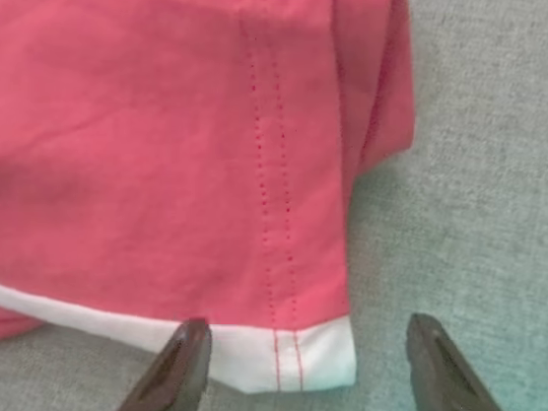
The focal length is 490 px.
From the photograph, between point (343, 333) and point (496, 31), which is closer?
point (343, 333)

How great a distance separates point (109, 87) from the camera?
0.354 ft

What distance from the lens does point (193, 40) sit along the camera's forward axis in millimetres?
102

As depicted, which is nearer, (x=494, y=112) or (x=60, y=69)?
(x=60, y=69)

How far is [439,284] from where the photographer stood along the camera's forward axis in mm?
119

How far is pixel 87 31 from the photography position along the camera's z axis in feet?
0.353

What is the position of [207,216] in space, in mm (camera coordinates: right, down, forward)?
(-14, 3, 106)

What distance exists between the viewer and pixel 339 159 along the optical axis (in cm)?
10.3

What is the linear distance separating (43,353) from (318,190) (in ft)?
0.312

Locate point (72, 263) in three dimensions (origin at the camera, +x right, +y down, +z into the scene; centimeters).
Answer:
(-4.6, 1.3, 11.2)

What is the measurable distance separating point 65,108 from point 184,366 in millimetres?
60

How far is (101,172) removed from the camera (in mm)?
108

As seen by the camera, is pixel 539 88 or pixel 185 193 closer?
pixel 185 193

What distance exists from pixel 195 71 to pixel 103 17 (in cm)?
2.2

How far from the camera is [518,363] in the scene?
0.346 feet

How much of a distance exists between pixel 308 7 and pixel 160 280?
0.062m

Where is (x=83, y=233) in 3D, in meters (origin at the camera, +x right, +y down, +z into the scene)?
(-0.042, 0.006, 0.111)

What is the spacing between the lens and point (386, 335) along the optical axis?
116 millimetres

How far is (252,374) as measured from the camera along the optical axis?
0.106 m

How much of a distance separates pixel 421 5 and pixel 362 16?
8.2 cm

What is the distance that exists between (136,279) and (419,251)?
0.070 metres
